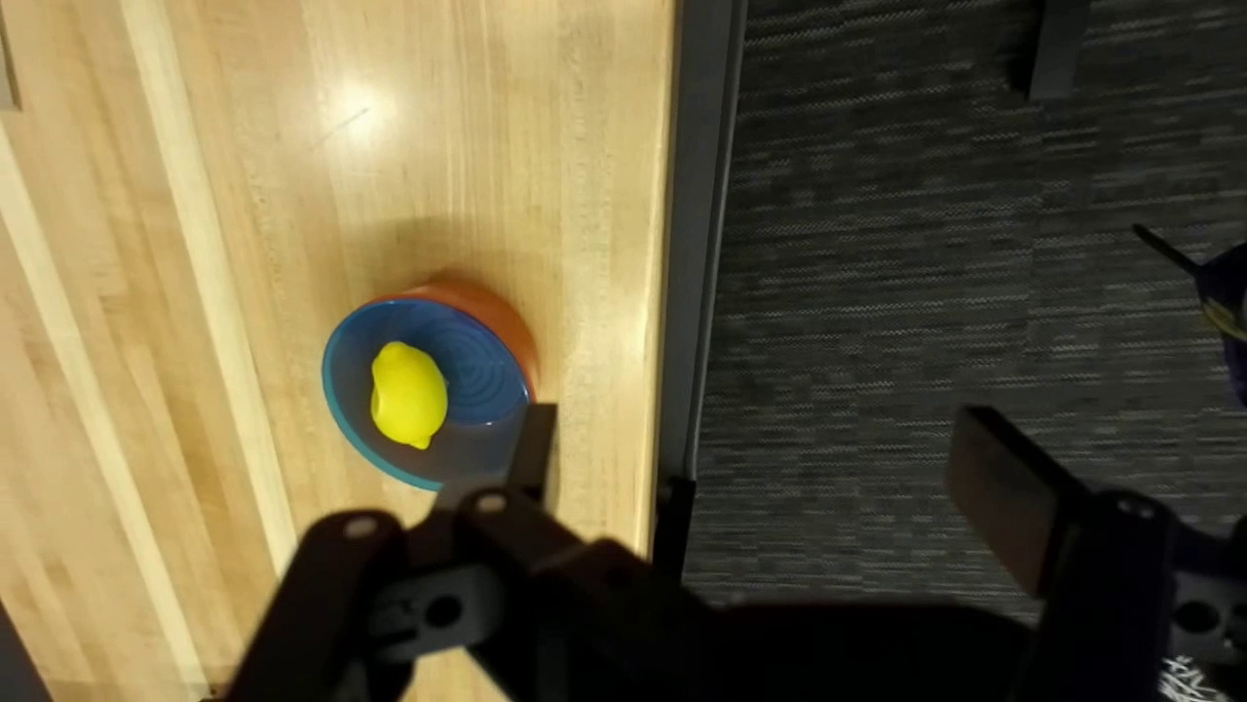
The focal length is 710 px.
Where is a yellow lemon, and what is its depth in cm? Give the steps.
Position in the image: (409, 395)
Opposite edges: (407, 445), (410, 346)
Span in pixels = √((410 − 407)² + (445 − 346)²) = 99 px
Physical span ≈ 5.4 cm
Depth = focal length × physical span / span in pixels = 710 × 5.4 / 99 = 38.7 cm
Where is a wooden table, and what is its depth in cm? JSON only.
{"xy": [604, 214], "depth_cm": 36.8}
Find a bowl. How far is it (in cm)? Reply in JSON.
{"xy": [477, 370], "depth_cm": 39.0}
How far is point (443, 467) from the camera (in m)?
0.397
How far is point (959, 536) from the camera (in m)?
1.628
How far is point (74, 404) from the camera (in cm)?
52.0
